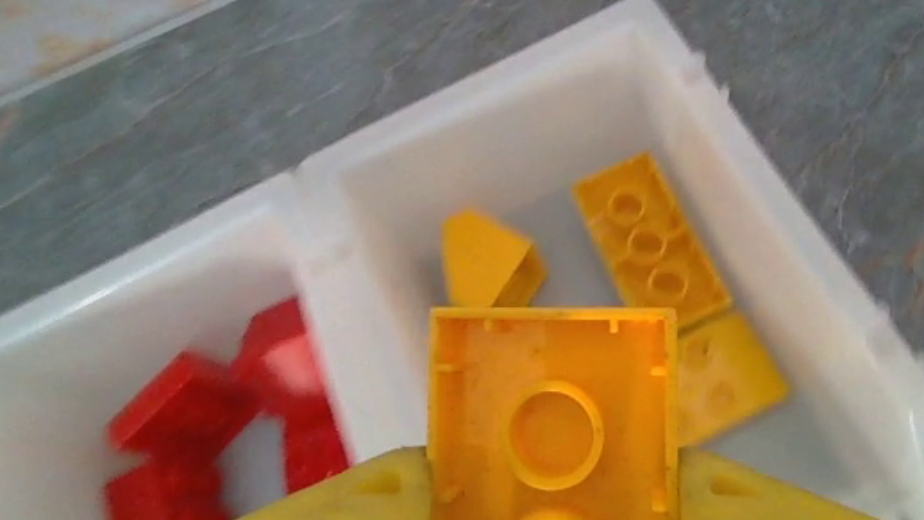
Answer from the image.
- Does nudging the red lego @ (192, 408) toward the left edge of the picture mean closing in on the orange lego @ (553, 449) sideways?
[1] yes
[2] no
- [2]
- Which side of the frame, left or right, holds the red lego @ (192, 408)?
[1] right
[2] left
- [2]
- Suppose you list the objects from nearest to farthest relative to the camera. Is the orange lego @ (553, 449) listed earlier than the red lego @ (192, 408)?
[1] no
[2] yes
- [2]
